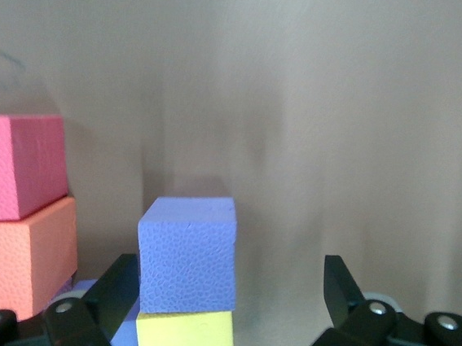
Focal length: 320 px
Operator: how far ahead of the gripper tips is the purple block at pixel (186, 234) along its axis
In inches, please.
Robot: roughly 0.5 in
Operator: Horizontal alignment with the pinkish-red block at pixel (26, 151) requires moving which way, left or right?
Robot: left
Operator: How far back from the lens is the pinkish-red block at pixel (26, 151) in inches?
Robot: roughly 7.4 in
Operator: Gripper needs to face the purple block at pixel (186, 234). What's the shift across and up/down in inches?
Robot: left: 1.0 in; up: 0.6 in
